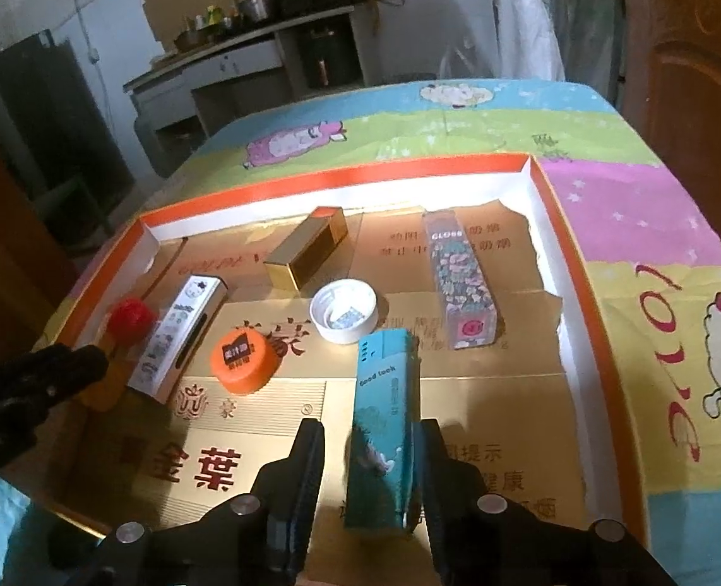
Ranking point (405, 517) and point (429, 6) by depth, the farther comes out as point (429, 6).
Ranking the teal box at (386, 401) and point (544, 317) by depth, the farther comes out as point (544, 317).
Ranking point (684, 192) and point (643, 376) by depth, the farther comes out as point (684, 192).
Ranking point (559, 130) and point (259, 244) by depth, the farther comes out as point (559, 130).
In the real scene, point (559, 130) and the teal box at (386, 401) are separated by 0.31 metres, point to point.
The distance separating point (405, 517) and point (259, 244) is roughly 0.20 metres.
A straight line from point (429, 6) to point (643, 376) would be 2.04 metres long.
